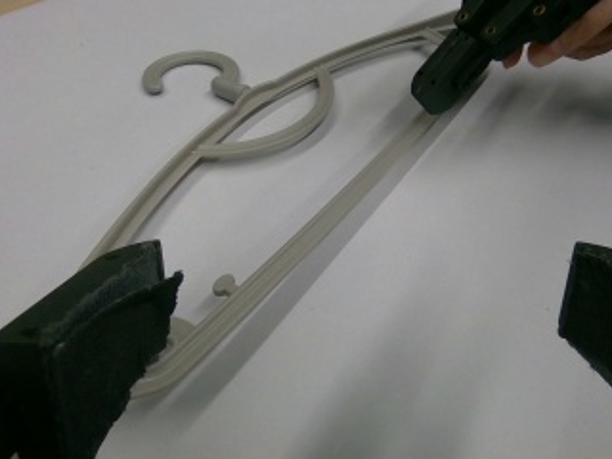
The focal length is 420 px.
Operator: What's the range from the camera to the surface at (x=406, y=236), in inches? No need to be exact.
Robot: 9 inches
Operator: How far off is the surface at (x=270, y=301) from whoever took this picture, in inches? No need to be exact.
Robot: 8 inches
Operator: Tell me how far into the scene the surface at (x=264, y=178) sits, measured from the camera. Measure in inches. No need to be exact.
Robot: 10 inches
